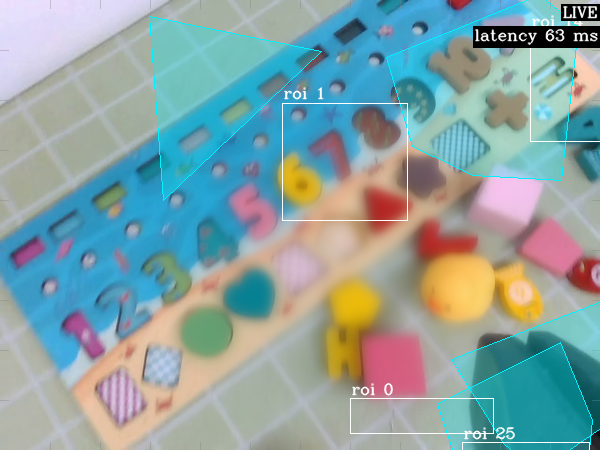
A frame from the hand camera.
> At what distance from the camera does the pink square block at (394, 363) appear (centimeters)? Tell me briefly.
Somewhere near 35.6cm.
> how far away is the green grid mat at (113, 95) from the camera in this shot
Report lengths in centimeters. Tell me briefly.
That's 46.8cm.
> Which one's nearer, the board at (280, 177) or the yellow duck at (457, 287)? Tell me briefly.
Going with the yellow duck.
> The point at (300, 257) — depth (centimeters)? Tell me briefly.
About 40.8cm.
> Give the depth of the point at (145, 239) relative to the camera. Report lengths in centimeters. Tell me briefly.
Close to 42.3cm.
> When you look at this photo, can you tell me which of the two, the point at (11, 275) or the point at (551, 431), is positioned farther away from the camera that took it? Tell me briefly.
The point at (11, 275) is the farther one.
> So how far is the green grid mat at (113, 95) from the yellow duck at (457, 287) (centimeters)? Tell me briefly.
Roughly 31.0cm.
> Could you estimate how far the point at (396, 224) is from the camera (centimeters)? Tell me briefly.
41.4cm.
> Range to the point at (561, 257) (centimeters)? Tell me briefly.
39.8cm from the camera.
